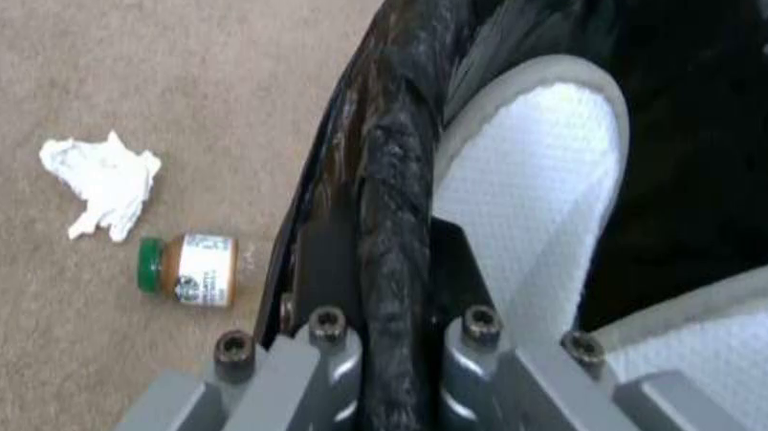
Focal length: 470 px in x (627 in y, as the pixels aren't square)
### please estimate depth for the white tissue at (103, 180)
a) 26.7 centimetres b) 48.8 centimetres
b

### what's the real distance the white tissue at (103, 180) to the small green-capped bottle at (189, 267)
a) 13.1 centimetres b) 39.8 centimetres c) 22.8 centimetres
a

